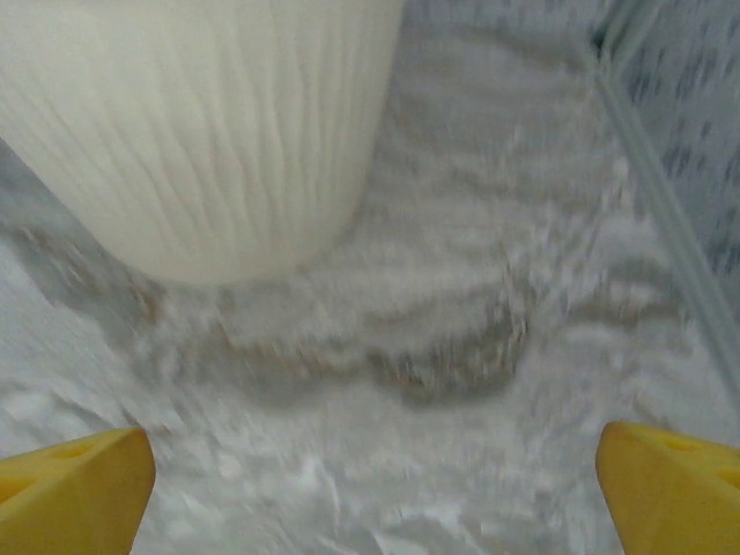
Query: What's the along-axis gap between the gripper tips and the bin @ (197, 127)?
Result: 12.5 cm.
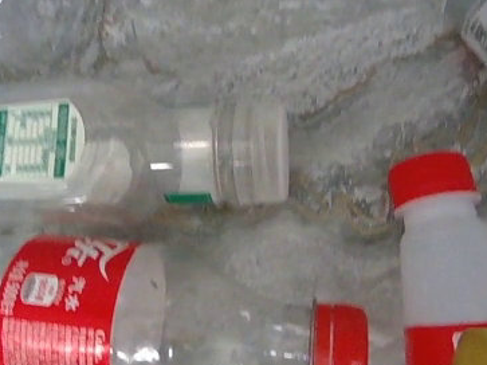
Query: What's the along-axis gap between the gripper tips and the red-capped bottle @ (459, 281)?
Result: 7.0 cm.
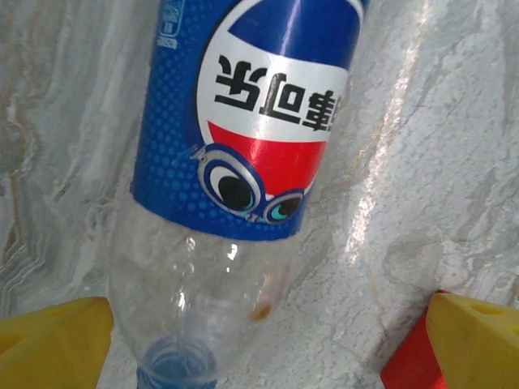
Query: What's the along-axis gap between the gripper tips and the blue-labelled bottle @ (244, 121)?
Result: 0.5 cm.
